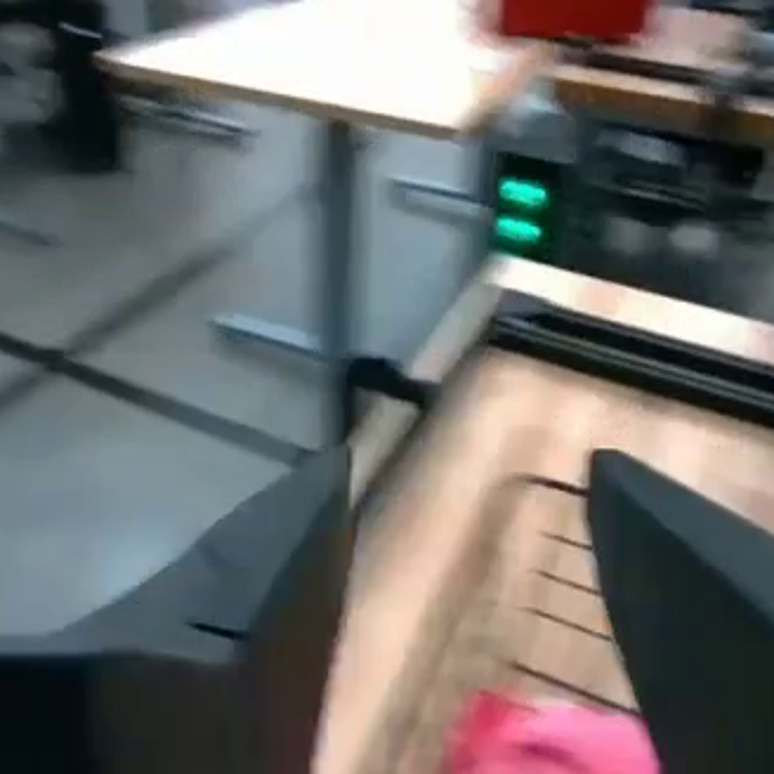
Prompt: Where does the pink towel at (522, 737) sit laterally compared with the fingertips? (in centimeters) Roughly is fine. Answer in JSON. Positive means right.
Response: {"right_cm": 4}

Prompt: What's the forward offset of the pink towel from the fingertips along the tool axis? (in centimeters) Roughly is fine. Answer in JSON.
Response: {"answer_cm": 15}

